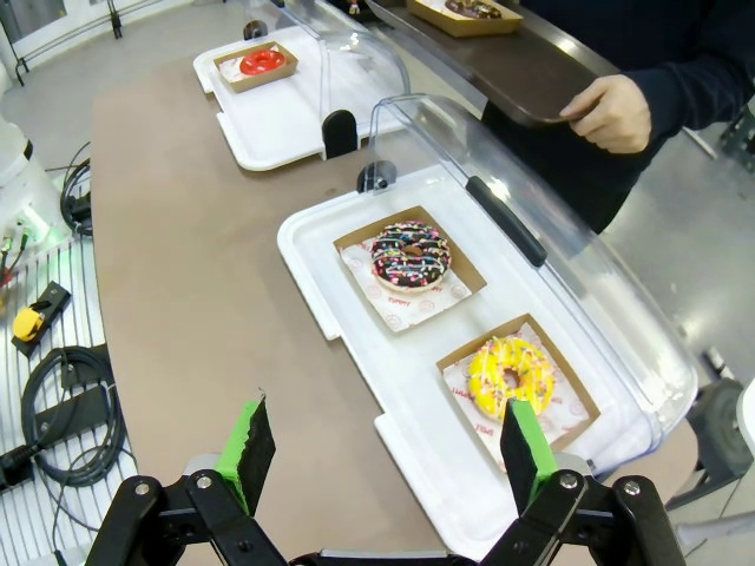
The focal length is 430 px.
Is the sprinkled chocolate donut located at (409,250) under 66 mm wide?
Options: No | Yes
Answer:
No
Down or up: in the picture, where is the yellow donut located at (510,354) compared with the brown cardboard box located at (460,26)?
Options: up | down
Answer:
down
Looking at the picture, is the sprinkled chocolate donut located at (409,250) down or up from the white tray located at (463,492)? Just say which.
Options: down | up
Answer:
up
